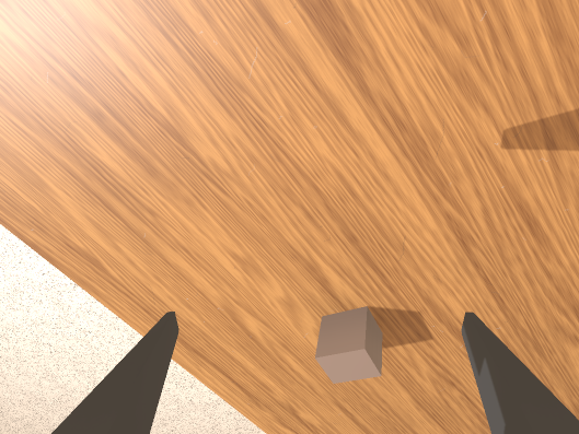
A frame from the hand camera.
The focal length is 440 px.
1. Give me the depth of the spot at pixel [552, 312]. In centimetres, please. Number only.
31.0
2. Is the camera more than 19cm away from the block at [349, 345]?
Yes
3. Is the spot at pixel [134, 325] out past 80cm from the camera?
No
4. In this picture, how far from the camera is the spot at pixel [508, 267]? In centimetres, please. Number only.
29.5
